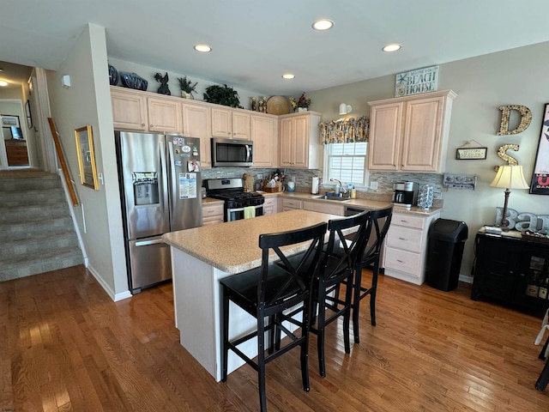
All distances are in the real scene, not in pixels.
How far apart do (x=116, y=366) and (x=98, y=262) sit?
5.68 feet

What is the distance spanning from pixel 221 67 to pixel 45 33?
5.80ft

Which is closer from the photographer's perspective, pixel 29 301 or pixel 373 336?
pixel 373 336

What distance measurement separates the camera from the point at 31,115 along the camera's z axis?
599cm

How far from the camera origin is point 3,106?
22.1 feet

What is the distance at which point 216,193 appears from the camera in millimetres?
4277

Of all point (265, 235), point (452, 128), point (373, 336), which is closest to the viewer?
point (265, 235)

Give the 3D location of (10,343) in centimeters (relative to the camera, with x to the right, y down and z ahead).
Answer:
(-212, 110, 212)

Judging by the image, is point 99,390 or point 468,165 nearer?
point 99,390

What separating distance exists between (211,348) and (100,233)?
202cm

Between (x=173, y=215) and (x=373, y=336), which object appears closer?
(x=373, y=336)

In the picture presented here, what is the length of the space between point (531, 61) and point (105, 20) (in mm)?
4169

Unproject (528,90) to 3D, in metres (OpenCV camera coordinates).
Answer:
(2.68, -1.22, 2.79)

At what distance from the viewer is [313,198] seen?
4129 millimetres

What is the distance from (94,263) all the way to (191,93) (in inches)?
106

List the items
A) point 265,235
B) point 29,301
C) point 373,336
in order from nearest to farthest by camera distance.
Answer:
point 265,235 < point 373,336 < point 29,301

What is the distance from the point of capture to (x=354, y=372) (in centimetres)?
187

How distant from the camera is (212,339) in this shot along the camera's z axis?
175cm

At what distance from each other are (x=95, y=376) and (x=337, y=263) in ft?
6.10

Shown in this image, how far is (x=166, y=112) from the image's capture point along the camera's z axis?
3453mm

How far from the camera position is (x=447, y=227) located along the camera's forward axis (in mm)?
3129

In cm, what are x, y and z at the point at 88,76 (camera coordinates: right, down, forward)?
(-176, -122, 250)

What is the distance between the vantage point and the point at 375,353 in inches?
81.4
